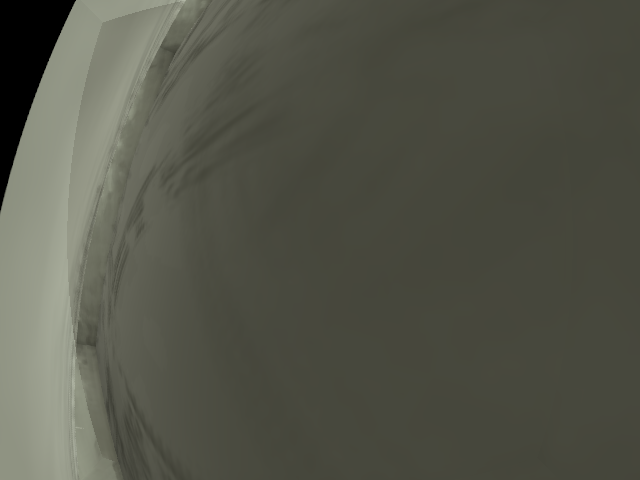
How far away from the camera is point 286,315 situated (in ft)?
0.827

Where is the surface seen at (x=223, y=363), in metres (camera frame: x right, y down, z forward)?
(-0.103, 0.132, 0.315)

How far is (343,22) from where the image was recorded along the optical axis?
29.6 centimetres

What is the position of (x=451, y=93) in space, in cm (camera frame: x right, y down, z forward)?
(8.3, -9.3, 17.8)

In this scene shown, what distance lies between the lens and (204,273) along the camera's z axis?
0.403 meters

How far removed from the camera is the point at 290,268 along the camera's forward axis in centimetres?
26.2

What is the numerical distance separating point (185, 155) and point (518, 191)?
675mm

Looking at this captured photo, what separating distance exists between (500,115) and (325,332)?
0.176 m

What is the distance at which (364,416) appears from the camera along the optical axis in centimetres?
17.3

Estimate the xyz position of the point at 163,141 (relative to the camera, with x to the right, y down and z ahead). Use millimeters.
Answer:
(-552, -348, 1008)

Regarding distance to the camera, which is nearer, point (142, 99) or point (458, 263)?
point (458, 263)

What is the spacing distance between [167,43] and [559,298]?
298.4cm

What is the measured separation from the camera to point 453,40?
7.18 inches

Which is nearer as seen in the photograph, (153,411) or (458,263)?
(458,263)

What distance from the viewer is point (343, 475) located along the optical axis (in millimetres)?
170

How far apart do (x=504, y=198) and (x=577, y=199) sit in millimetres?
38

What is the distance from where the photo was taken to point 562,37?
0.121 metres

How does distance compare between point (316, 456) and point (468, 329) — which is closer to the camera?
point (468, 329)

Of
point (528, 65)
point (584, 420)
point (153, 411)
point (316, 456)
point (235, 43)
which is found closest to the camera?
point (584, 420)

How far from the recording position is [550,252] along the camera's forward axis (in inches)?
4.69

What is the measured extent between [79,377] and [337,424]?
1.910m

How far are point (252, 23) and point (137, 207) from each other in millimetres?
862

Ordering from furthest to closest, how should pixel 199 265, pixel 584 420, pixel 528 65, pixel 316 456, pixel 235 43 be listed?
pixel 235 43 → pixel 199 265 → pixel 316 456 → pixel 528 65 → pixel 584 420
